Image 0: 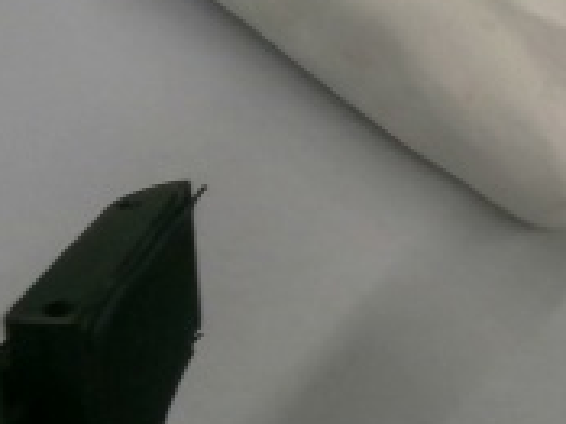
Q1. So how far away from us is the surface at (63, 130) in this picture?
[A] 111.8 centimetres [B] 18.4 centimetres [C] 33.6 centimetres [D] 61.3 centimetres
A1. B

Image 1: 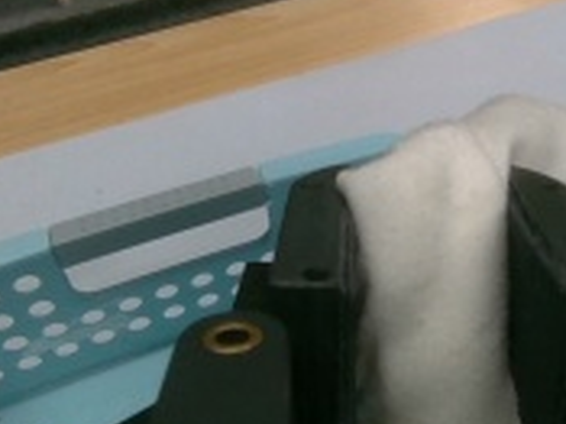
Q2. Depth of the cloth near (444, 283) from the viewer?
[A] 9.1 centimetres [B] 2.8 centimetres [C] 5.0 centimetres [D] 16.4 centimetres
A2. A

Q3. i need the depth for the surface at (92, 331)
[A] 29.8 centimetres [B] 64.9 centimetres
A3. A

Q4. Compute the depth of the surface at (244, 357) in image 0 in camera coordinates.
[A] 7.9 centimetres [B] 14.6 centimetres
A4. B

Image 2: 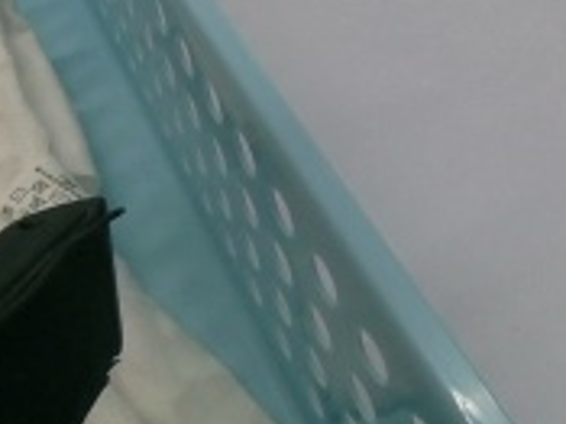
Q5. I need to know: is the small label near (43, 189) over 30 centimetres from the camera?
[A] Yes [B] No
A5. B

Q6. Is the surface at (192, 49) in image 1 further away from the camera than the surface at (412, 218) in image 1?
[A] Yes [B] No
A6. A

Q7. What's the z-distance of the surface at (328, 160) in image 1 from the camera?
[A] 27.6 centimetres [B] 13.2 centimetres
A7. A

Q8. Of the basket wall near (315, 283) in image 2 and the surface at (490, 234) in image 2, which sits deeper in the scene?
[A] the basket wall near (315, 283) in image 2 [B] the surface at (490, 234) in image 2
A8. B

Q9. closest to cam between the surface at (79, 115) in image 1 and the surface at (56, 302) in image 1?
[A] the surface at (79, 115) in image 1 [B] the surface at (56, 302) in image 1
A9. B

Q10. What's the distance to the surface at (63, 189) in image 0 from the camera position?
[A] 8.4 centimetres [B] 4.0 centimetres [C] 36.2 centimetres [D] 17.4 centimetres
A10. D

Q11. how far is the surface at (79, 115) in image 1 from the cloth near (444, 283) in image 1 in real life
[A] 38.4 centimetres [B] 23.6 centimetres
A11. A

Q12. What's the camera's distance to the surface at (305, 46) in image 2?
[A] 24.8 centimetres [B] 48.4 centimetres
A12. A

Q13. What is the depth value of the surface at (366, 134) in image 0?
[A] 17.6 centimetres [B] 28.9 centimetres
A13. A

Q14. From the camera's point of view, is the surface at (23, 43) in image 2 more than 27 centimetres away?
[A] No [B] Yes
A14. A

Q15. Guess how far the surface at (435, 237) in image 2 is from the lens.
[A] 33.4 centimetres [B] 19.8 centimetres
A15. B

